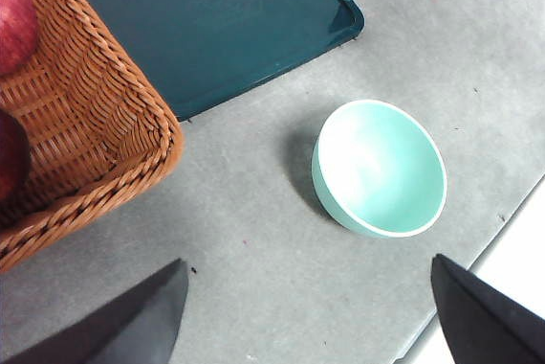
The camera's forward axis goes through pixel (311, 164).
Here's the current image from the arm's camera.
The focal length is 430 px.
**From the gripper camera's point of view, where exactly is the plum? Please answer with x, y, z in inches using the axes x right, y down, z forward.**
[-6.6, -0.2, 9.6]

